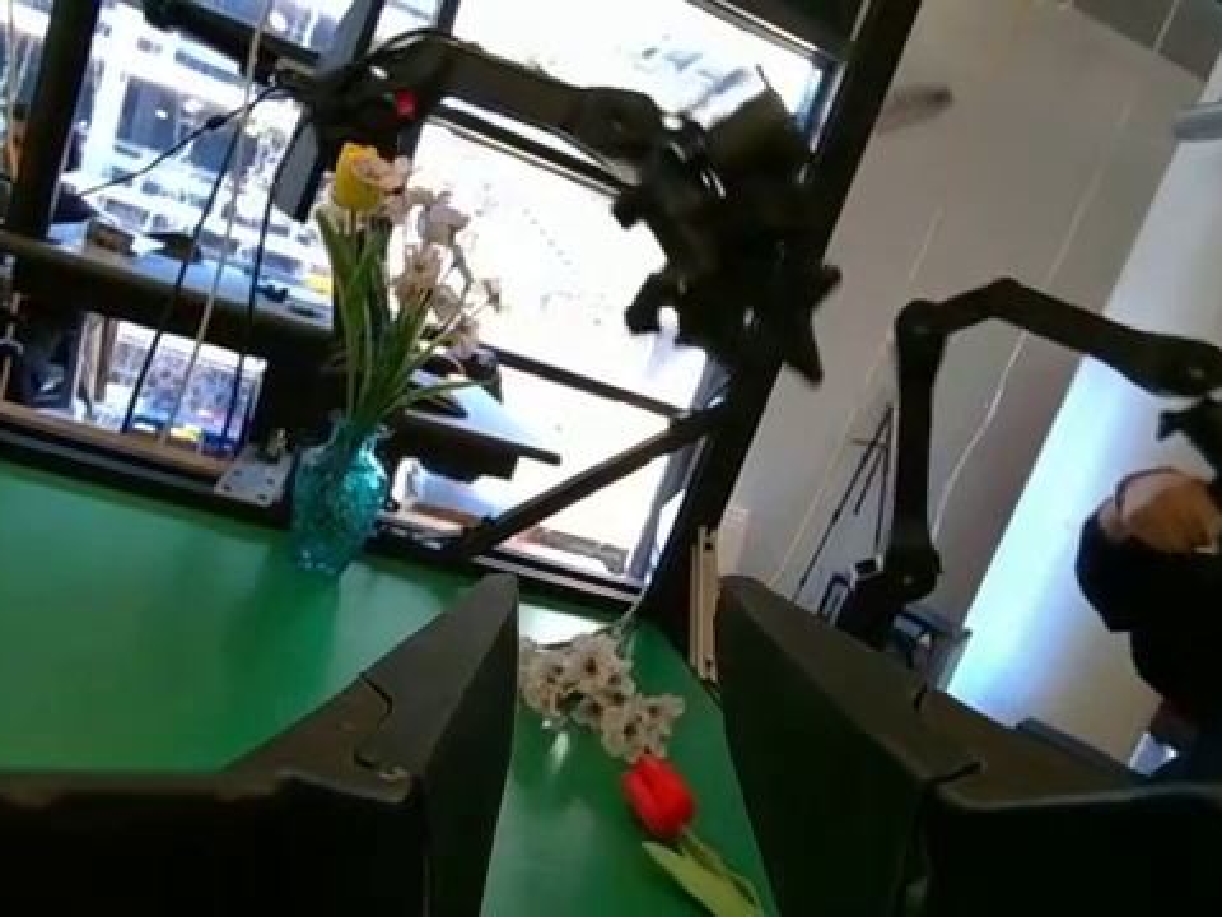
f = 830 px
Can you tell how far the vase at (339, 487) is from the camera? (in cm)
71.4
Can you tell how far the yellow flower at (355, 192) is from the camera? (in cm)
66.1
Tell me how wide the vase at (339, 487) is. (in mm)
79
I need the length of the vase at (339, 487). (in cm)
13.4
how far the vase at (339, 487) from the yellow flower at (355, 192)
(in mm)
246
